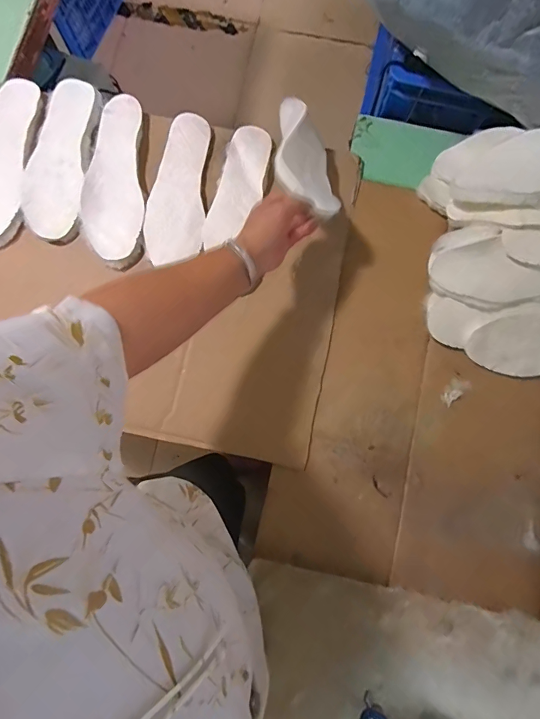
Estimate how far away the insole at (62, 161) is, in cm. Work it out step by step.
Edge pixels: (69, 79), (47, 242)
True span: about 25.8 cm
Span in the image = sqrt((69 - 47)^2 + (242 - 79)^2) = 164 px
Focal length: about 410 px
Depth = focal length * true span / span in the image = 410 * 25.8 / 164 = 64.5 cm
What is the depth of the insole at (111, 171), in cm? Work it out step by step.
Edge pixels: (117, 95), (115, 268)
True span: about 27.0 cm
Span in the image = sqrt((117 - 115)^2 + (268 - 95)^2) = 173 px
Depth = focal length * true span / span in the image = 410 * 27.0 / 173 = 64.0 cm
